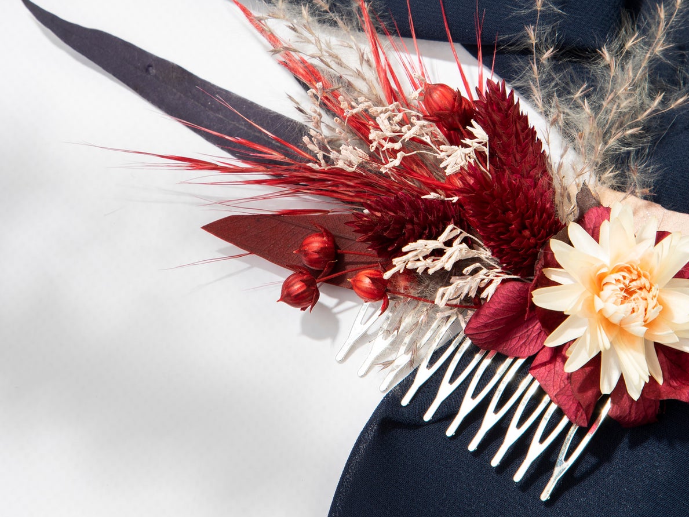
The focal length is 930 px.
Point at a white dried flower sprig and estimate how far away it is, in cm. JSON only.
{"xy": [448, 261], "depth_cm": 14.8}
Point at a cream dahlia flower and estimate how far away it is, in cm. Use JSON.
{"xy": [623, 299], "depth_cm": 14.1}
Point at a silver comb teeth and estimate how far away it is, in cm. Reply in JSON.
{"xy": [477, 391], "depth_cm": 17.3}
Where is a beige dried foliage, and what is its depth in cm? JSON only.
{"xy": [621, 76], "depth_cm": 17.0}
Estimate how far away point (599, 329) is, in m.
0.143
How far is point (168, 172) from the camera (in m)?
0.190
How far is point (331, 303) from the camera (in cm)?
18.6
